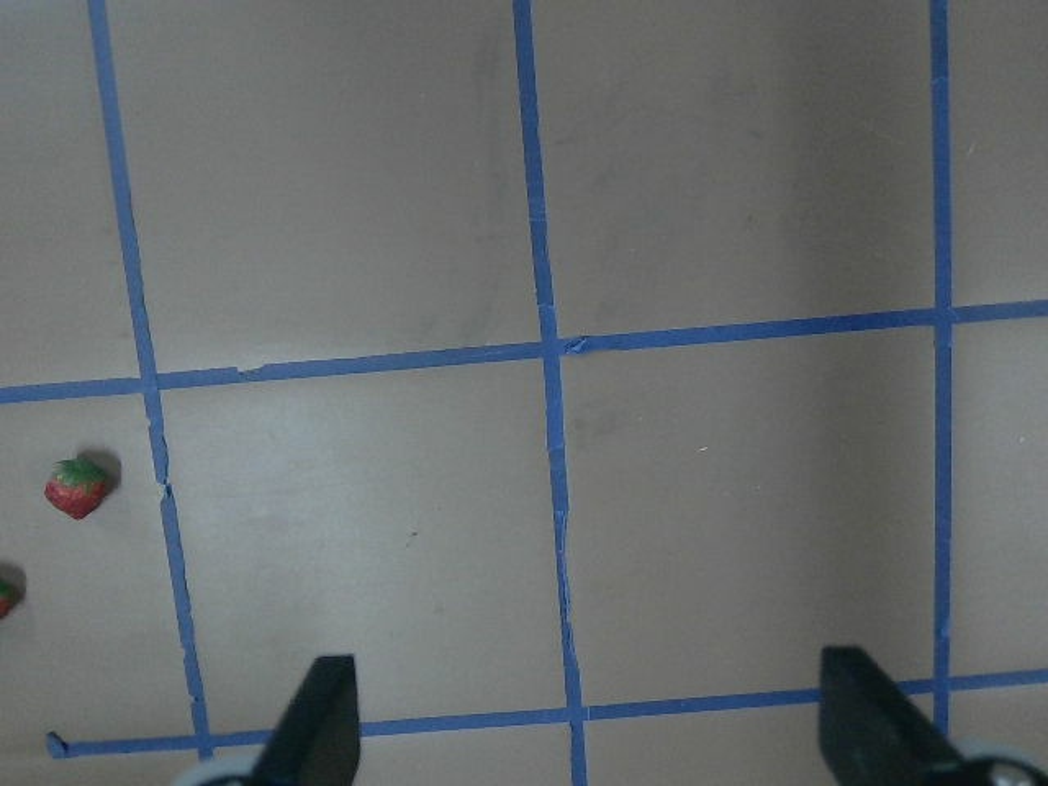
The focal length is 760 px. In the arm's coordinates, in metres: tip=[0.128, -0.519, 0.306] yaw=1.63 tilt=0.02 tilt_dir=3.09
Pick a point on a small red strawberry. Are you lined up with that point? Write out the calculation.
Small red strawberry: pixel (77, 487)
Going straight down, the gripper lands at: (550, 449)
Error right in the picture ≈ -0.277 m
Error up in the picture ≈ -0.013 m
Picture right, in the arm's axes = (cos(yaw), sin(yaw)) = (cos(1.63), sin(1.63)) = (-0.059, 0.998)
Picture up, in the arm's axes = (-sin(yaw), cos(yaw)) = (-0.998, -0.059)
Move = error right * picture right + error up * picture up = -0.277 * (-0.059, 0.998) + (-0.013) * (-0.998, -0.059) = (0.029, -0.276) m
Target = tip + move = (0.128, -0.519) + (0.029, -0.276) = (0.157, -0.795) m
Distance to move = sqrt(0.029^2 + (-0.276)^2) = 0.278 m
Lined up (within 0.02 m)? 0.278 >= 0.02, so no
